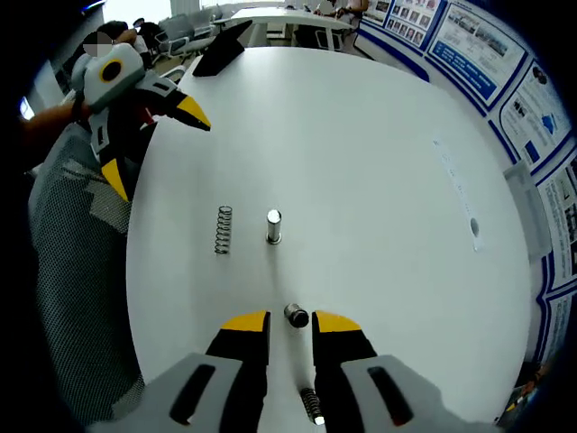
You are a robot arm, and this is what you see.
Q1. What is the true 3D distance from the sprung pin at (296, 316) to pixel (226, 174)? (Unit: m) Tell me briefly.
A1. From the sprung pin at (296, 316) to pixel (226, 174) it is 0.186 m.

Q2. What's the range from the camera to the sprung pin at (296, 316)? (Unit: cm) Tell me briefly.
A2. The sprung pin at (296, 316) sits 12.7 cm from the camera.

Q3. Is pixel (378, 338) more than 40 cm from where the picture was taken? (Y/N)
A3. N.

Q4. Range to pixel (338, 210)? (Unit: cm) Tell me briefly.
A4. The camera sees pixel (338, 210) at a depth of 22.7 cm.

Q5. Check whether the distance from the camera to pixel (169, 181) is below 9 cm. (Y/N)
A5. N.

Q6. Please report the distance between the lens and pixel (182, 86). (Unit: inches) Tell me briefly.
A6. Pixel (182, 86) lies at roughly 12.0 in from the camera.

